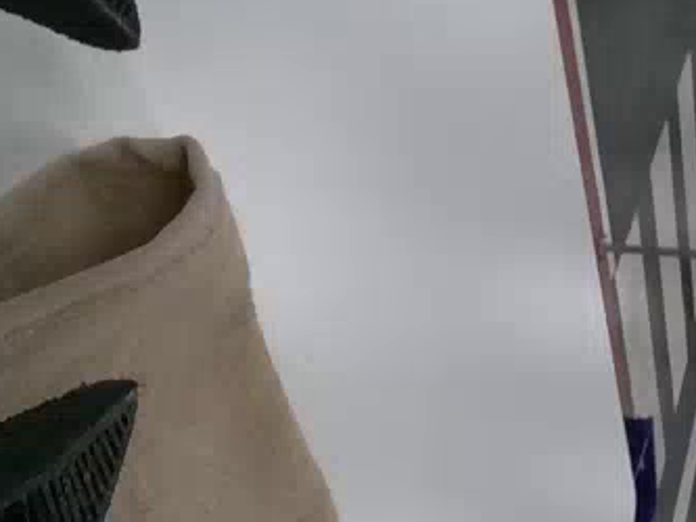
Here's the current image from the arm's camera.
Taking 190 millimetres as the threshold, is the spot at (327, 335) beyond it from the camera?
yes

Of the two, the spot at (381, 17) and the spot at (268, 220), which one is farther back? Tell me briefly.
The spot at (381, 17) is further.

How far is the spot at (256, 312) from where the picture was taken in mm? Tell me briefly.
Estimated at 355 millimetres.

Can you tell how far the spot at (65, 76) is from the camera in mm? Tell me briefly.
Approximately 265 millimetres.

farther from camera: the spot at (297, 504) or the spot at (168, 374)? Tell me briefly.
Farther: the spot at (297, 504)

